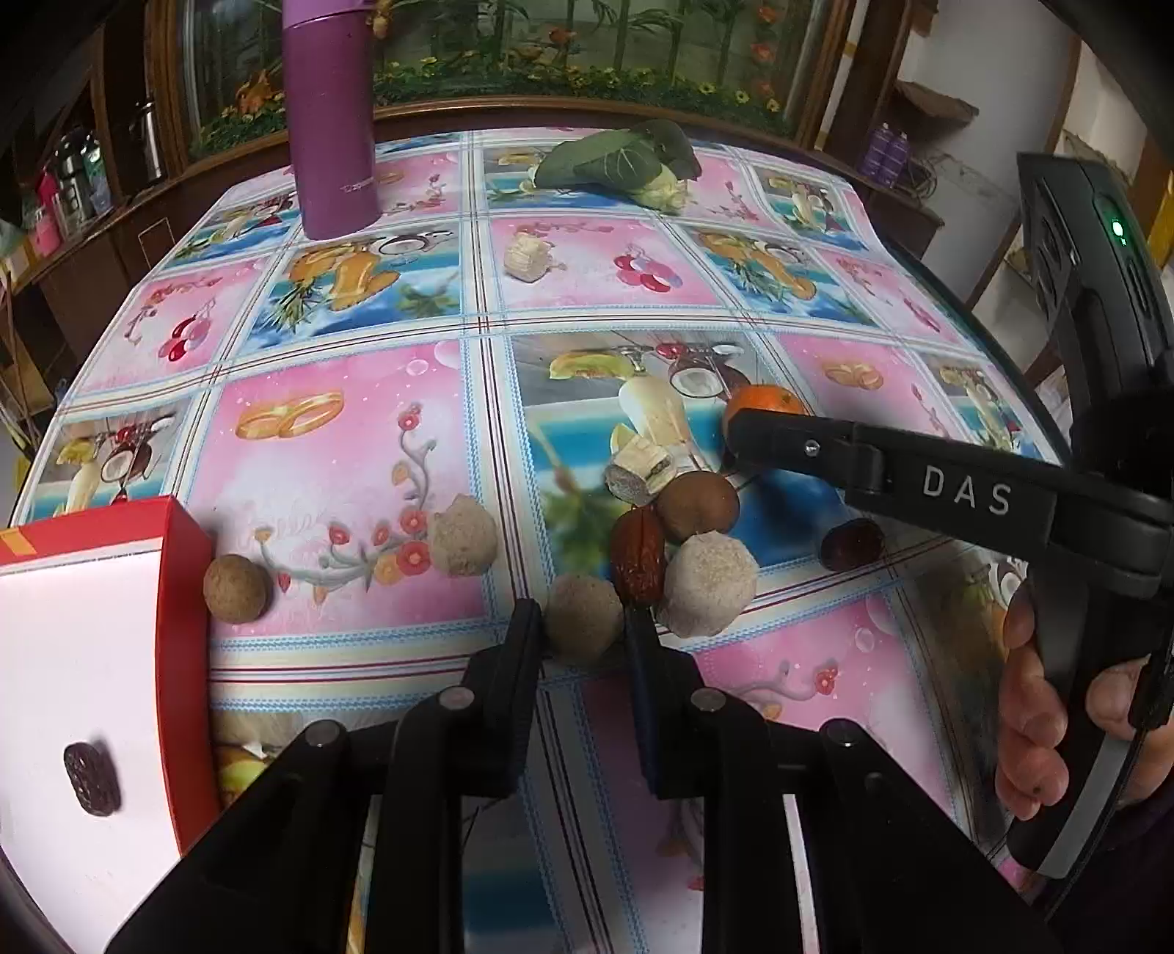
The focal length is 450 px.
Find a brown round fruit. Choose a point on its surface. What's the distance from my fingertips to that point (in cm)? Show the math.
Where the fingertips would meet: pixel (581, 614), depth ≈ 13.1 cm
Brown round fruit: pixel (698, 501), depth ≈ 13.4 cm
Forward = object depth - fingertip depth = 13.4 - 13.1 = 0.3 cm
Right of the fingertips ≈ 3.6 cm
Down from the fingertips ≈ -3.3 cm
Total distance = √(forward² + right² + down²) = √(0.3² + 3.6² + (-3.3)²) = 4.9 cm
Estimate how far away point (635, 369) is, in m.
0.192
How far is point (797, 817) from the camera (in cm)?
10.0
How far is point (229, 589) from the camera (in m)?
0.101
